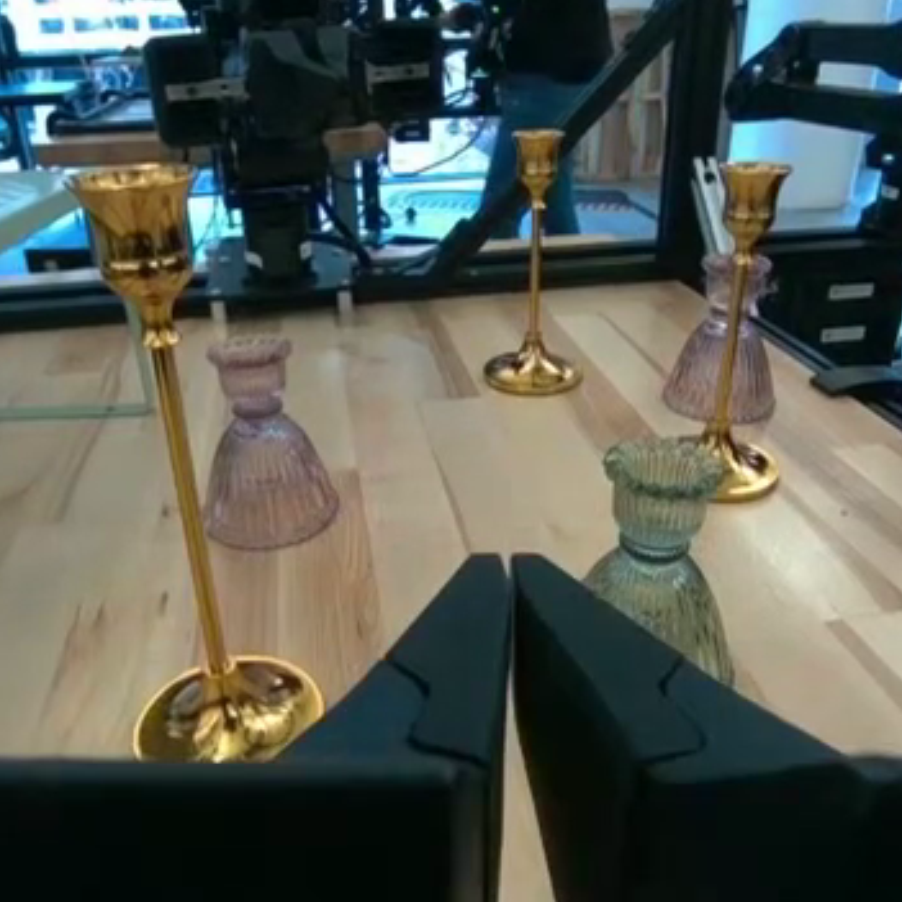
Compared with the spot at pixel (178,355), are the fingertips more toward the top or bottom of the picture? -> bottom
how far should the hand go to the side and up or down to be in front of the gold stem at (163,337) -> 87 millimetres to the left; 6 millimetres up
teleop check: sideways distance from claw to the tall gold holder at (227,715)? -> 83 millimetres to the left
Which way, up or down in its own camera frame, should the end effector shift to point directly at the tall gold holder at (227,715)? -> down
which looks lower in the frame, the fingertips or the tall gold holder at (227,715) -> the tall gold holder at (227,715)
